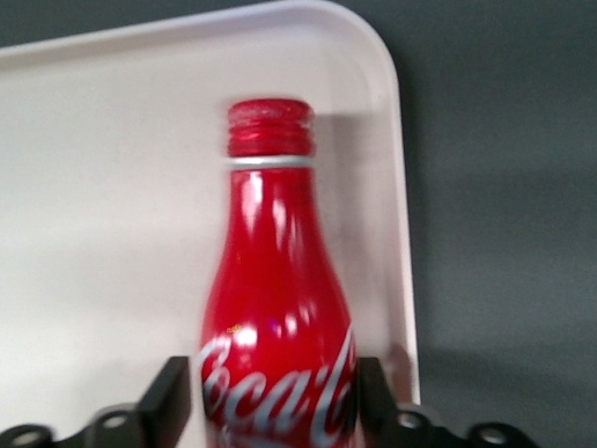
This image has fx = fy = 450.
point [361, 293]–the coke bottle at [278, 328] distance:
5.7 centimetres
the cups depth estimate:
no cups in this image
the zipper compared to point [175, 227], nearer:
no zipper visible
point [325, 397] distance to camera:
12.2 centimetres
